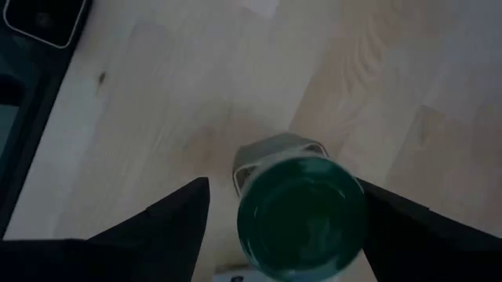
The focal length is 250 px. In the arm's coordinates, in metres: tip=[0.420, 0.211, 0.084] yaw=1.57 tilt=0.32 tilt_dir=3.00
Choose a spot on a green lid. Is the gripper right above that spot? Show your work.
Green lid: at (302, 215)
Going straight down, the gripper lands at: (277, 185)
Error right in the image ≈ 0.004 m
Error up in the image ≈ -0.004 m
Image right, in the arm's axes = (cos(yaw), sin(yaw)) = (cos(1.57), sin(1.57)) = (0.001, 1.000)
Image up, in the arm's axes = (-sin(yaw), cos(yaw)) = (-1.000, 0.001)
Move = error right × image right + error up × image up = 0.004 × (0.001, 1.000) + (-0.004) × (-1.000, 0.001) = (0.004, 0.004) m
Goal = tip + move = (0.420, 0.211) + (0.004, 0.004) = (0.424, 0.215) m
Length of the move = √(0.004² + 0.004²) = 0.006 m
Lined up (within 0.02 m)? 0.006 < 0.02, so yes
